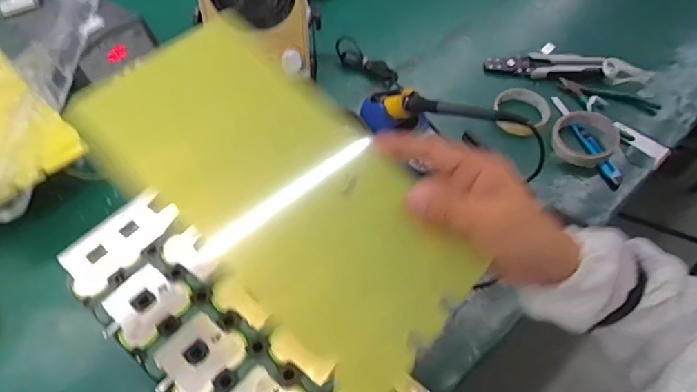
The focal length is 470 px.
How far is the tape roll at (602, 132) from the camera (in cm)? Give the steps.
Edge pixels: (551, 139), (620, 139)
True size across the view ≈ 10.5 cm
Apparent size = 620 - 551 = 69 px
Depth = focal length · true size / apparent size = 470 · 10.5 / 69 = 71.5 cm
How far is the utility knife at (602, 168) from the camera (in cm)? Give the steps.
Edge pixels: (575, 123), (619, 186)
True size across the view ≈ 11.6 cm
Apparent size = √((619 - 575)² + (186 - 123)²) = 77 px
Depth = focal length · true size / apparent size = 470 · 11.6 / 77 = 70.8 cm
